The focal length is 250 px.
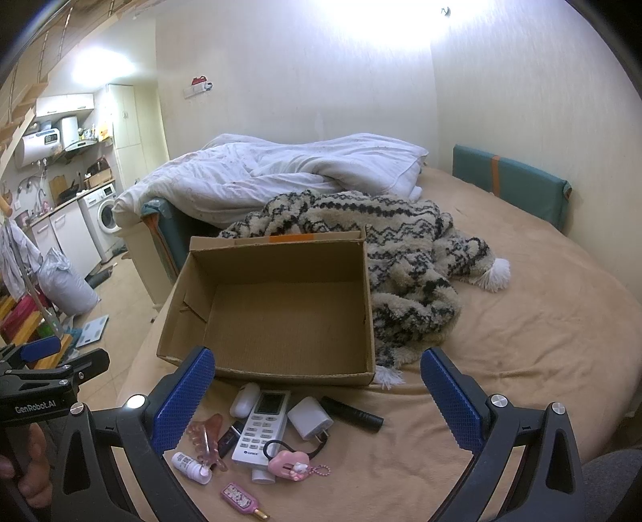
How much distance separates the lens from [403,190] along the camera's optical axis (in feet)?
2.800

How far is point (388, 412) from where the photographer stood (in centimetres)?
27.3

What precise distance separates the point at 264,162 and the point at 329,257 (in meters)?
1.007

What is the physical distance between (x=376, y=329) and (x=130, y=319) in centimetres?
151.4

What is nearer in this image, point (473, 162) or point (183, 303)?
point (183, 303)

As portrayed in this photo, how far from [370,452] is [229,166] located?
3.245ft

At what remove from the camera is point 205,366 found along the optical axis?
9.8 centimetres

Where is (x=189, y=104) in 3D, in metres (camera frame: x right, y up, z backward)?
(-0.957, 1.289, -1.301)

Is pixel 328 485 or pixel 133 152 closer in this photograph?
pixel 328 485

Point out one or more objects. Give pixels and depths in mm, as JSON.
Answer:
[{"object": "bed", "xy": [522, 341], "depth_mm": 305}, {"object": "box", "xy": [281, 309], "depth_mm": 405}, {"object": "charger", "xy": [310, 418], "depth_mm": 261}, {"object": "pink keychain", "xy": [290, 466], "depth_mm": 204}, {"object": "earbud case", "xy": [245, 400], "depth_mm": 281}, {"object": "black tube", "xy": [352, 414], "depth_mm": 274}]

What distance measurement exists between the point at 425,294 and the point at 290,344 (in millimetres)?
222

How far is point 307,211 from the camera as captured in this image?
0.583 m

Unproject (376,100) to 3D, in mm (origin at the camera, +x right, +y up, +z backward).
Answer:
(414, 1291, -1421)

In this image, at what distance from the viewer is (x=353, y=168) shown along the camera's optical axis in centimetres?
75.0

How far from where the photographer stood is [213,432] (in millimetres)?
260

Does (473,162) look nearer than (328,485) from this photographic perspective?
No

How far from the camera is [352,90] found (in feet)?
4.517

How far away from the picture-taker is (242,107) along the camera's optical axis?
138.4cm
